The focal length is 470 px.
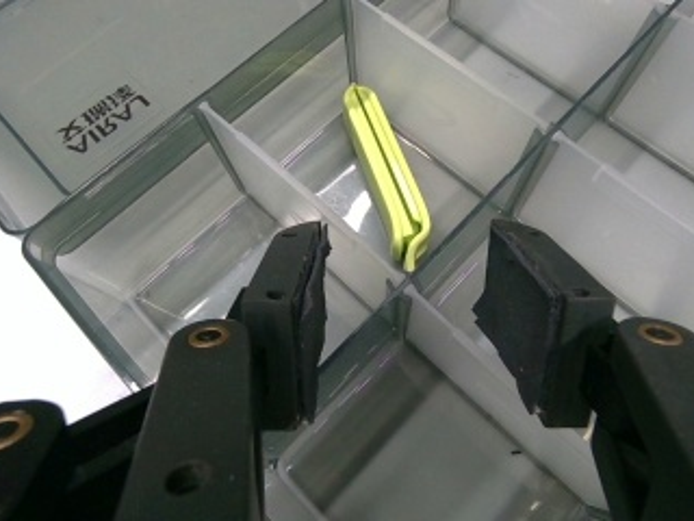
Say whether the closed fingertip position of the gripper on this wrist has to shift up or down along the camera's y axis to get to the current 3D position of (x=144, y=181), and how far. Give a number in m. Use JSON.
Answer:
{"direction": "up", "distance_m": 0.020}

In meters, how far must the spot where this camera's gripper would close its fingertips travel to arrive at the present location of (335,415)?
0.04

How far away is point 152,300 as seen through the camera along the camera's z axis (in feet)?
0.45

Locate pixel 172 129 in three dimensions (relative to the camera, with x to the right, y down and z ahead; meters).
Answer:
(-0.039, -0.029, 0.107)

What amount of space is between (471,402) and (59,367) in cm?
11.3

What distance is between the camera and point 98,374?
133mm

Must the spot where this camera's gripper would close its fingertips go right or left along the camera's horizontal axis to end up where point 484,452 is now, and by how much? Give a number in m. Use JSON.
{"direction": "right", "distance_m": 0.018}

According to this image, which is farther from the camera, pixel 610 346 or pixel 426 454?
pixel 426 454

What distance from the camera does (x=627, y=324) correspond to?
2.37 inches

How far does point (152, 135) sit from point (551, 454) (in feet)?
0.37

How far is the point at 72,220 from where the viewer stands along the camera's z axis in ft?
0.33

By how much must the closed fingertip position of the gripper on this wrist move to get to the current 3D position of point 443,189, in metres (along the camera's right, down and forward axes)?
(0.013, -0.023, 0.032)

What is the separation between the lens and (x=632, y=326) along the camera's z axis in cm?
6.0

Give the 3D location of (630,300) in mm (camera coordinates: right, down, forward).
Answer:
(76, 11, 121)

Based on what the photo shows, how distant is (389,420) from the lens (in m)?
0.12

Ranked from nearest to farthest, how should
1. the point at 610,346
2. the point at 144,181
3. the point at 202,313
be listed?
the point at 610,346
the point at 144,181
the point at 202,313

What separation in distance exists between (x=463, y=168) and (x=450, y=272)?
3.3 centimetres

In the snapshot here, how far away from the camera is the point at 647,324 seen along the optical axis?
0.06 m

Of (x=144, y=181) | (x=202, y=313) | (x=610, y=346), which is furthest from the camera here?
(x=202, y=313)

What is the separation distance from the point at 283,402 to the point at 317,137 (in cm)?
10.2

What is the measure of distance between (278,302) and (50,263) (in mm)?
65

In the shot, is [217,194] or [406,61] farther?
[217,194]

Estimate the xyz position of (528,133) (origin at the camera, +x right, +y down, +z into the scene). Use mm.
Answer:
(42, -29, 106)

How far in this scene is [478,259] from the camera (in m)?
0.13

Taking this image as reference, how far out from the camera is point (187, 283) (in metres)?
0.14

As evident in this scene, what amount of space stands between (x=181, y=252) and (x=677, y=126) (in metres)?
0.15

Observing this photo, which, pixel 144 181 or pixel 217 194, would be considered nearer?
pixel 144 181
